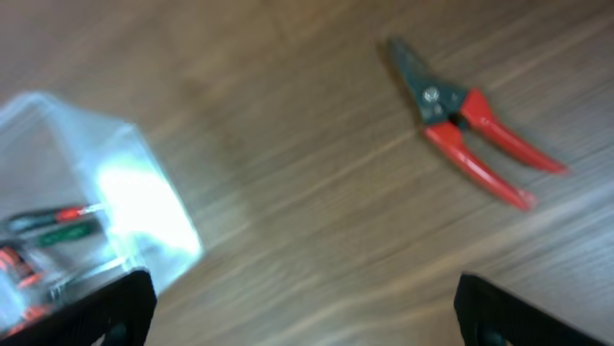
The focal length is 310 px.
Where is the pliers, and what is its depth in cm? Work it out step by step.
Location: (453, 105)
Edges: (440, 148), (485, 98)
Size in pixels = √((485 − 440)² + (148 − 98)²) = 67 px
Actual size ≈ 5.1 cm
Depth = focal length × actual size ÷ size in pixels = 310 × 5.1 ÷ 67 = 23.6 cm
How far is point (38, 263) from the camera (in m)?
0.353
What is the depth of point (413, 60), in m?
0.261
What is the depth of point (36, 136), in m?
0.346
